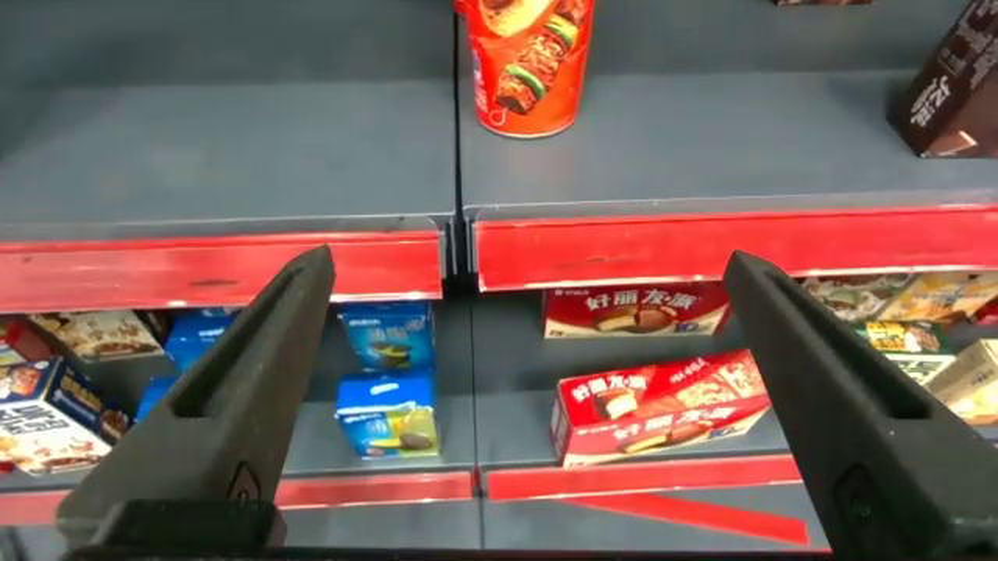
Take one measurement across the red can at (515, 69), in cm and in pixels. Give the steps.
True size ≈ 7.3 cm
Edges: (474, 69), (585, 69)
Size in pixels = 585 − 474 = 111 px
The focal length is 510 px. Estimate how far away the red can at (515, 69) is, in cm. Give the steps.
Depth = focal length × true size ÷ size in pixels = 510 × 7.3 ÷ 111 = 33.5 cm
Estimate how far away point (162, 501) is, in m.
0.061
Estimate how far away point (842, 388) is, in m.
0.084
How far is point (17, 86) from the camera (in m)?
0.352
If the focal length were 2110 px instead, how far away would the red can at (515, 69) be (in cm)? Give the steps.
Depth = focal length × true size ÷ size in pixels = 2110 × 7.3 ÷ 111 = 138.8 cm
